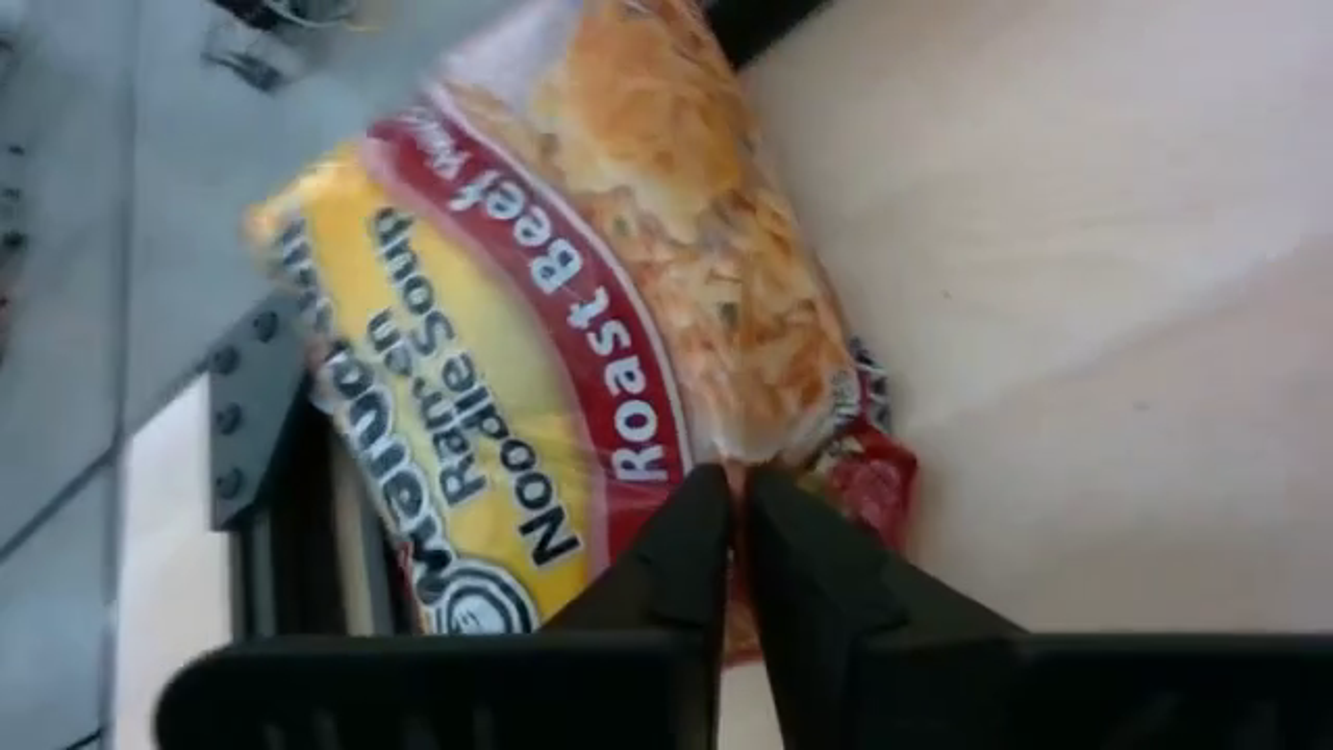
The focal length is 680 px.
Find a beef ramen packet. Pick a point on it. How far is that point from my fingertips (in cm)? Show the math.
Where the fingertips would meet: pixel (735, 501), depth ≈ 11.0 cm
Beef ramen packet: pixel (538, 253), depth ≈ 11.6 cm
Forward = object depth − fingertip depth = 11.6 − 11.0 = 0.6 cm
Right of the fingertips ≈ -3.3 cm
Down from the fingertips ≈ -4.1 cm
Straight-line distance = √(forward² + right² + down²) = √(0.6² + (-3.3)² + (-4.1)²) = 5.3 cm
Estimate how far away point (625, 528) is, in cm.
10.7
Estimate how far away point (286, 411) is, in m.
0.172
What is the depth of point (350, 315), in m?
0.129
